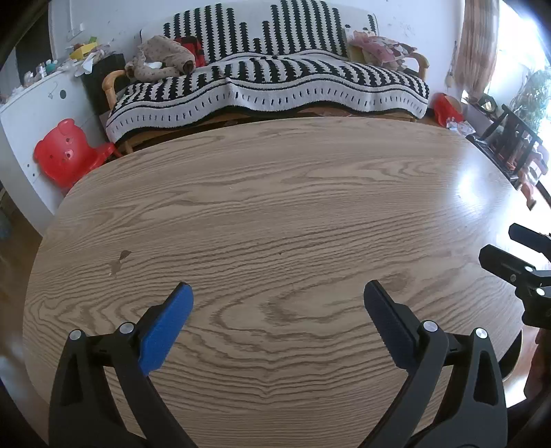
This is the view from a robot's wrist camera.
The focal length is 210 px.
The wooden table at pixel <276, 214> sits 251 mm from the camera.
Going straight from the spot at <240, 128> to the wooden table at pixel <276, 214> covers 242 mm.
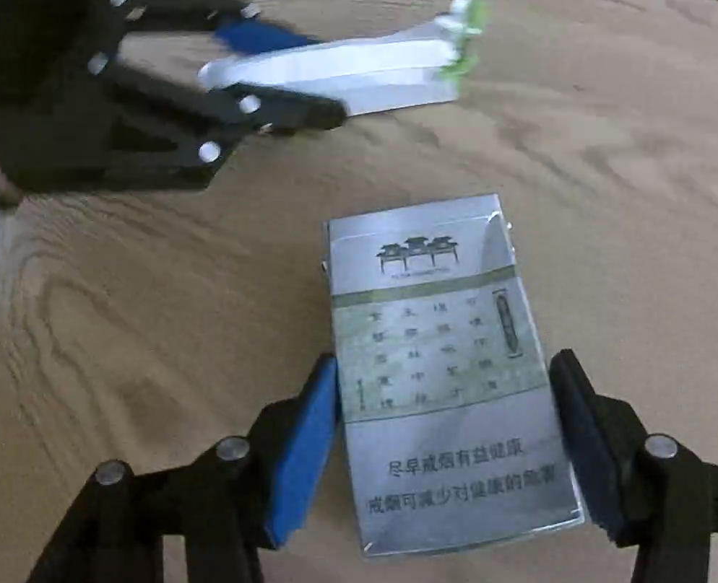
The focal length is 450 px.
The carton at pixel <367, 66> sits 149 mm from the camera.
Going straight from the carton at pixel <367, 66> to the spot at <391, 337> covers 102 mm.
